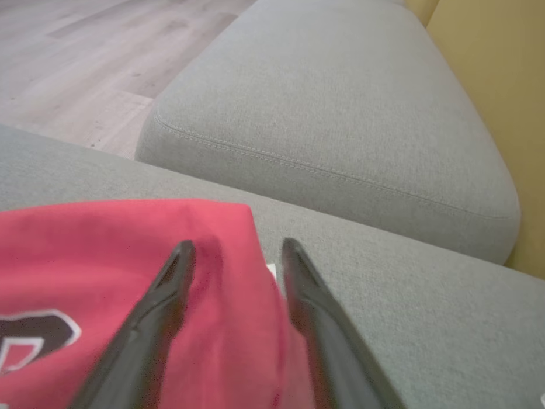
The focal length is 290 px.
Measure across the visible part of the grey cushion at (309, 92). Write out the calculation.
Physical size ≈ 50.1 cm
Edges: (195, 60), (495, 146)
Size in the image = √((495 − 195)² + (146 − 60)²) = 312 px
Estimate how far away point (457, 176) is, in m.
0.36
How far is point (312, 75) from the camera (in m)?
0.46
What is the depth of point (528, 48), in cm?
47.6
